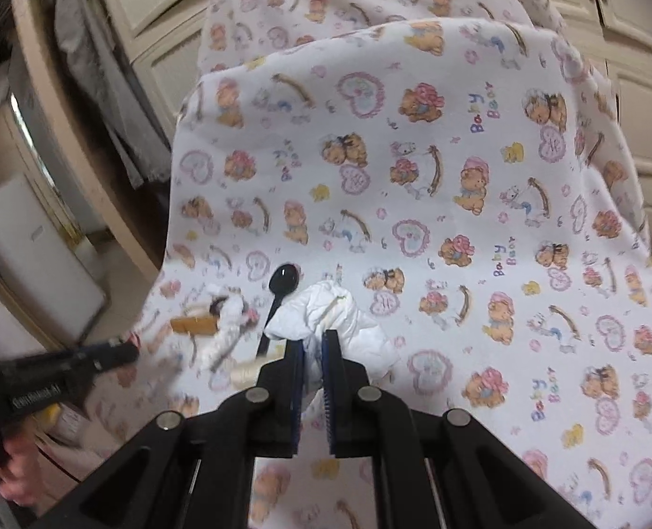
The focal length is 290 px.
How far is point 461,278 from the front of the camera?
0.771ft

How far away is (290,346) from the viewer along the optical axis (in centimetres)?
10.6

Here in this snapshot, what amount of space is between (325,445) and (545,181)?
0.254m

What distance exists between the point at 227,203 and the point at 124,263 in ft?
5.399

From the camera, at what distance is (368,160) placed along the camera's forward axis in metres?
0.218

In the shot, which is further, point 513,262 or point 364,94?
point 513,262

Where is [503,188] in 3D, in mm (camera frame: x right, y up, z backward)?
(142, 60, -194)

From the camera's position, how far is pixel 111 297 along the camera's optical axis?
123.3cm

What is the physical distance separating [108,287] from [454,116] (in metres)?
1.783

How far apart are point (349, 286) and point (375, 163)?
4.43 inches

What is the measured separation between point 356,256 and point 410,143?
120 mm

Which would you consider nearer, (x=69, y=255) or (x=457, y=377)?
(x=457, y=377)

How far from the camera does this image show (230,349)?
24.5cm

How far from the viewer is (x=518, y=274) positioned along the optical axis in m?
0.218

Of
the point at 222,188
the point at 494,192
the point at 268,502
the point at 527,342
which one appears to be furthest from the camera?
the point at 222,188

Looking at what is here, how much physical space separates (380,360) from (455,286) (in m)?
0.127

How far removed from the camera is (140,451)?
1.90 inches

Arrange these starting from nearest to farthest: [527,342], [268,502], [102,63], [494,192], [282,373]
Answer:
1. [282,373]
2. [268,502]
3. [527,342]
4. [494,192]
5. [102,63]

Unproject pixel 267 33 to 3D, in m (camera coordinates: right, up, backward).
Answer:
(-0.077, 0.320, -0.301)

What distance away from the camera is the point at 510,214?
8.07 inches

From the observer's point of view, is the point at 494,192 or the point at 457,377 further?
the point at 494,192

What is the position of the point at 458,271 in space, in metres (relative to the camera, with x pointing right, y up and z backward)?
(0.119, -0.006, -0.240)

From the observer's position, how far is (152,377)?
238 millimetres
